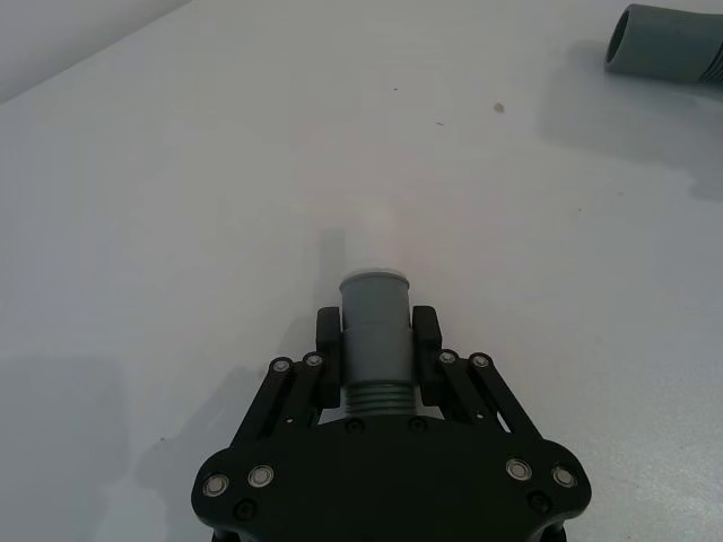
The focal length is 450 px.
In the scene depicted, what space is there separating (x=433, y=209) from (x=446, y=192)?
0.039 ft

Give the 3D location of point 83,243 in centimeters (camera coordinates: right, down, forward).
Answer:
(-12.3, -0.9, 19.4)

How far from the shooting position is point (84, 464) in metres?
0.161

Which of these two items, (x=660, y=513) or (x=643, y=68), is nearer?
(x=660, y=513)

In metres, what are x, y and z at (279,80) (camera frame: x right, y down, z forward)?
(-0.044, -0.097, 0.234)

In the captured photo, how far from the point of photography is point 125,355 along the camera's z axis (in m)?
0.177

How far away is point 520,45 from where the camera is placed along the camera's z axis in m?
0.253

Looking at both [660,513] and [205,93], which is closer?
[660,513]

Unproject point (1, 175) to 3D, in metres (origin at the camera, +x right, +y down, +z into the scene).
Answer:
(-0.170, -0.041, 0.207)

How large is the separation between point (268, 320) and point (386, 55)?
0.159 m

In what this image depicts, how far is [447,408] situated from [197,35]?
23.6 cm

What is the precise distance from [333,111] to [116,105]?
0.363 ft

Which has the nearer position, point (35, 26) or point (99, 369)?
point (99, 369)

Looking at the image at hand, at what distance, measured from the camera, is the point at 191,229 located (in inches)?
7.84

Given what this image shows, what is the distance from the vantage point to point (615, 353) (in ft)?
0.598

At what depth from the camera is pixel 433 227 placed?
0.201 meters

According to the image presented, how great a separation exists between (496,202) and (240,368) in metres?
0.135

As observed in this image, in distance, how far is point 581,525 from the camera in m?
0.155

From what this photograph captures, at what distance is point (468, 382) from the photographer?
0.135 m

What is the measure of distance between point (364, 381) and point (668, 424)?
12.5 centimetres

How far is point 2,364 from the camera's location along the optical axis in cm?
17.1
